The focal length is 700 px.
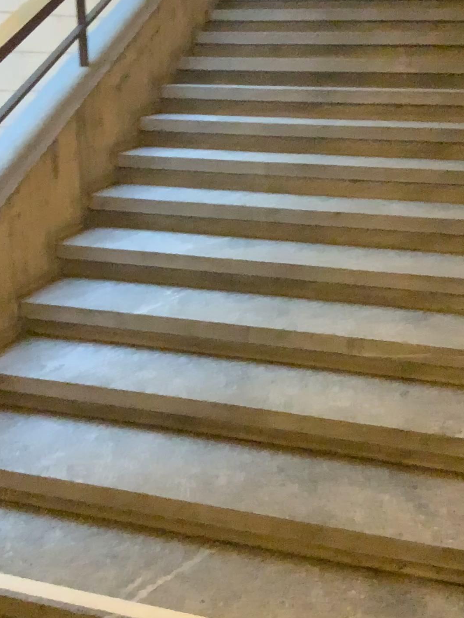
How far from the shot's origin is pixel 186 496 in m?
2.07

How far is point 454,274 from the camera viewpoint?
270 centimetres

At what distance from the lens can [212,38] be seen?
14.4ft

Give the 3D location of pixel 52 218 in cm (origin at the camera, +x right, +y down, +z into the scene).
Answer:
(-77, -39, 296)

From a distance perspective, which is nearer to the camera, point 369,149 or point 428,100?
point 369,149

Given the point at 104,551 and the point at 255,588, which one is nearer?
the point at 255,588

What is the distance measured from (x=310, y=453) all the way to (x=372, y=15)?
3.31 metres

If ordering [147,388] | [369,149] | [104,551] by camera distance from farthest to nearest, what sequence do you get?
1. [369,149]
2. [147,388]
3. [104,551]

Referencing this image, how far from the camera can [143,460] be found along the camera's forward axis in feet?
7.29

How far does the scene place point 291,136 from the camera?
139 inches

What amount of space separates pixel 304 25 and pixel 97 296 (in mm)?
2653

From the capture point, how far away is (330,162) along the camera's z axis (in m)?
3.37

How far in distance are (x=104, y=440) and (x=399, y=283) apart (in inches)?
49.1

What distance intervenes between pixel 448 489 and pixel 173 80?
2870mm

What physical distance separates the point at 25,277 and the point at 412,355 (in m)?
1.52

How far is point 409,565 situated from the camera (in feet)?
6.46

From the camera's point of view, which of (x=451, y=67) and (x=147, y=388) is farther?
(x=451, y=67)

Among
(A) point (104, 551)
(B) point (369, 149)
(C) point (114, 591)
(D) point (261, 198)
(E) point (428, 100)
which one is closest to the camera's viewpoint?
(C) point (114, 591)

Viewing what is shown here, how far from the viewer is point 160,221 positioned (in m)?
3.14

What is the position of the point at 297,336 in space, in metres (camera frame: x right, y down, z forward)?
(0.24, 0.10, 2.53)

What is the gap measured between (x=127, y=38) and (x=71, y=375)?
198 cm

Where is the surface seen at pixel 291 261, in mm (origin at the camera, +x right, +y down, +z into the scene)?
(243, -198, 2860)

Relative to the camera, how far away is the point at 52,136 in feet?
9.56
